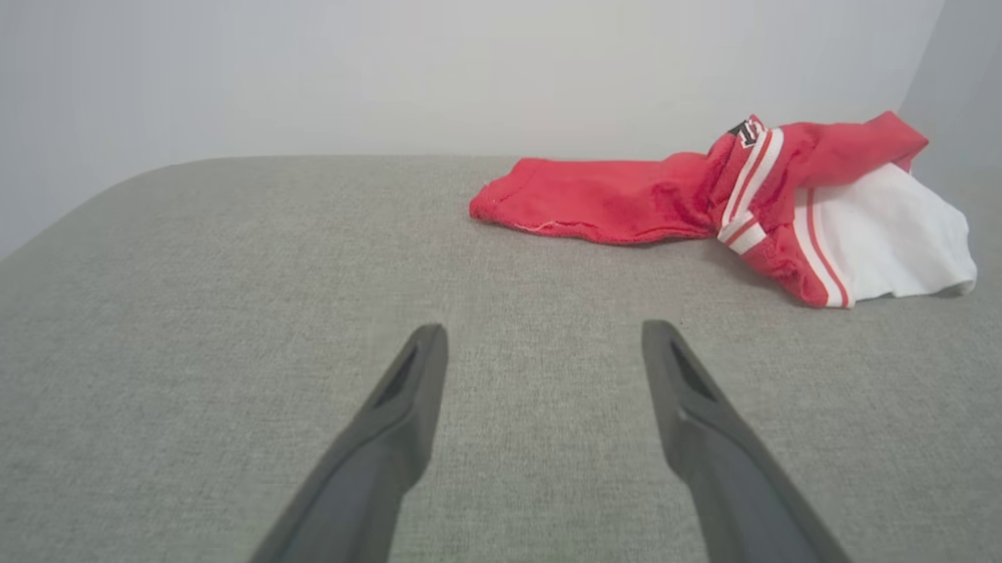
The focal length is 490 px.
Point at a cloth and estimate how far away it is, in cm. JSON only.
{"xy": [803, 192], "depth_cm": 32.2}
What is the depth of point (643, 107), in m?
0.655
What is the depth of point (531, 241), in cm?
31.9
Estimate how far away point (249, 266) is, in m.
0.300
